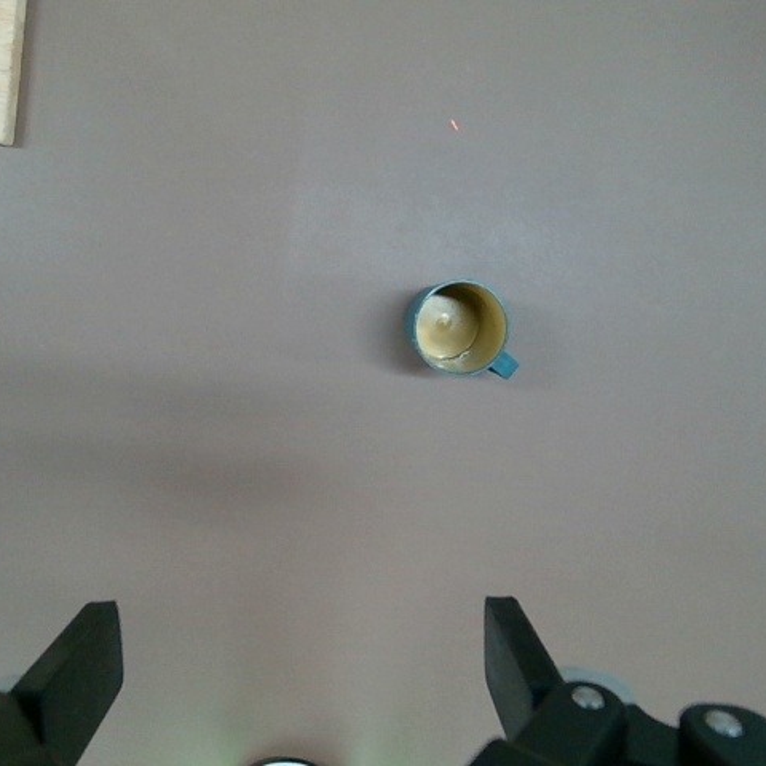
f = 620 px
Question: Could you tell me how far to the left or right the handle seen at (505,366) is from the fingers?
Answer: right 0.156 m

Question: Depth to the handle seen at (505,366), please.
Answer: around 0.542 m

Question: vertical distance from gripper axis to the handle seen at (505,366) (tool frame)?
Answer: up 0.032 m

